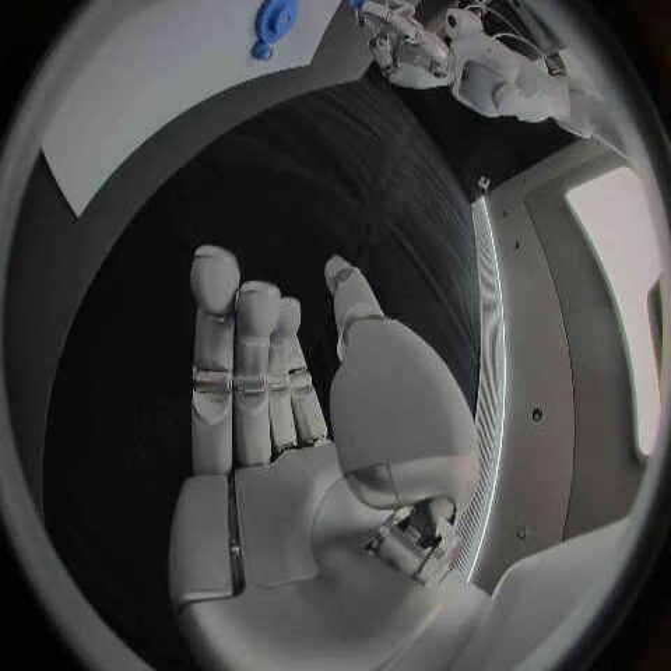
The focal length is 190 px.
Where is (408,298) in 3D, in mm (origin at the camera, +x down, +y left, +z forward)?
(-152, -402, 900)

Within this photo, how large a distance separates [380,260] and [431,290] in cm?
41.0

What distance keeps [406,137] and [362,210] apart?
1239 millimetres

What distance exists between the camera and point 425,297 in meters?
0.98

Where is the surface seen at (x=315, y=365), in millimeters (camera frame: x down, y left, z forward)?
(79, 48, 614)

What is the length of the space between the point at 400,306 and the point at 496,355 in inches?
45.22

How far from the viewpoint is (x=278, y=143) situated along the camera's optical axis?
0.68 meters

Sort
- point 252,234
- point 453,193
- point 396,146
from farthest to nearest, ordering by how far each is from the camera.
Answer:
point 453,193 → point 396,146 → point 252,234

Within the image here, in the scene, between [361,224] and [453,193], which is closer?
[361,224]

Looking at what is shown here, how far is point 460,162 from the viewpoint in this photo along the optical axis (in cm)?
172.0

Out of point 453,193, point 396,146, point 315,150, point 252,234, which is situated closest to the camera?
point 252,234

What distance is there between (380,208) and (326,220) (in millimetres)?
384

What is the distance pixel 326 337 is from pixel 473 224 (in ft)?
8.05

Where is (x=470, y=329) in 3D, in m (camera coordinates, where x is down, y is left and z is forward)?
(-0.040, -1.105, 1.236)

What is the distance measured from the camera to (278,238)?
0.62 metres

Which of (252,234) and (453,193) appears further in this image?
(453,193)

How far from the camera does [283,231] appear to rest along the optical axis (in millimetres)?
636

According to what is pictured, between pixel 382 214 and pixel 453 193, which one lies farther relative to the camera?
pixel 453 193

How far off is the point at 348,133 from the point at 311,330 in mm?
1064

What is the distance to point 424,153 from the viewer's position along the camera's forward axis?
1.45 m

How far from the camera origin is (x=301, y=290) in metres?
0.64

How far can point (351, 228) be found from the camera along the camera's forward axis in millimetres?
795

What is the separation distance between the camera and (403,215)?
1.01 meters
